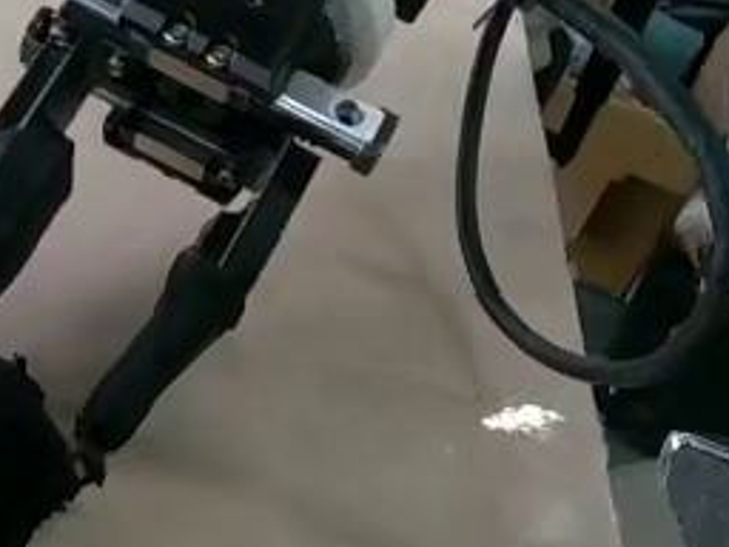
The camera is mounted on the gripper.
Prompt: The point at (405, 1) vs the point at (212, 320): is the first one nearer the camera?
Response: no

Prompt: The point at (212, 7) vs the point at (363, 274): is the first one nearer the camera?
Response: yes

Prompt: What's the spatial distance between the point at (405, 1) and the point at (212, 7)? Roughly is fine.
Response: About 52 mm apart.

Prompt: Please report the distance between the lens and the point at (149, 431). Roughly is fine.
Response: About 209 mm from the camera.

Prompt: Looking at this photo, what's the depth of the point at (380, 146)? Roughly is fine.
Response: About 222 mm.

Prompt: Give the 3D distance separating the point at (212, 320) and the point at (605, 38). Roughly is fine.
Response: Around 86 mm, point to point.

